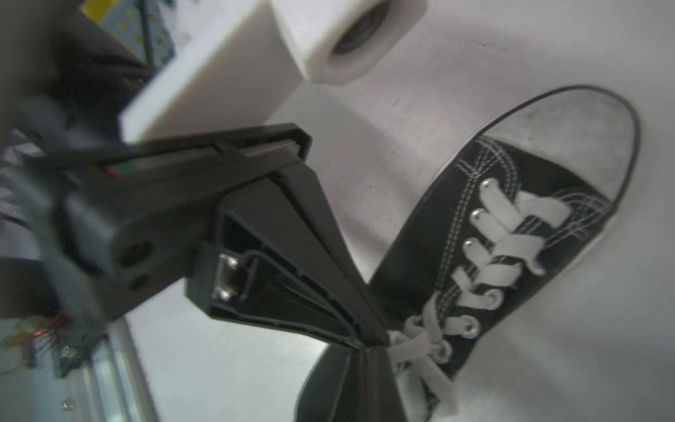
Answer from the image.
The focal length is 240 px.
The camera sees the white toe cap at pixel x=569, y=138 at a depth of 4.8 in.
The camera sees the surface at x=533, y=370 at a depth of 5.1 in.
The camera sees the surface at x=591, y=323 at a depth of 4.9 in.
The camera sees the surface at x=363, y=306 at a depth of 3.8 in.
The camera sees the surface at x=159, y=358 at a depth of 9.2 in.
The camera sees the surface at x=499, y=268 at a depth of 4.3 in.
